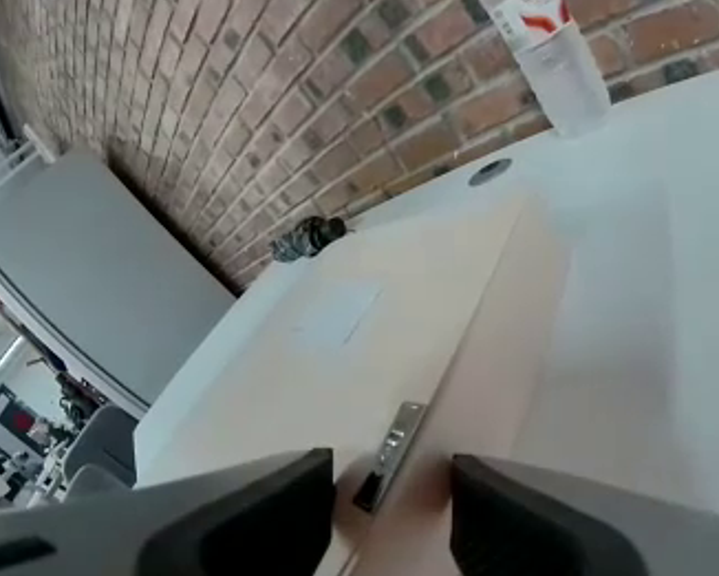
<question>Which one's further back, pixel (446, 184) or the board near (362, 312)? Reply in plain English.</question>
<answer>Given pixel (446, 184) and the board near (362, 312), the farther one from the lens is pixel (446, 184).</answer>
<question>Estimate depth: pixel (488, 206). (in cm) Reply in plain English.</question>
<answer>The scene depth at pixel (488, 206) is 15.1 centimetres.</answer>
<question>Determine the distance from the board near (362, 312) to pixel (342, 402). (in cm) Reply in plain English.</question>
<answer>Measured in 3D, the distance from the board near (362, 312) to pixel (342, 402) is 4.4 centimetres.</answer>
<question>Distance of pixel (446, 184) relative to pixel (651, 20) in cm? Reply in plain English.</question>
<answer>The estimated distance from pixel (446, 184) to pixel (651, 20) is 32.5 centimetres.</answer>
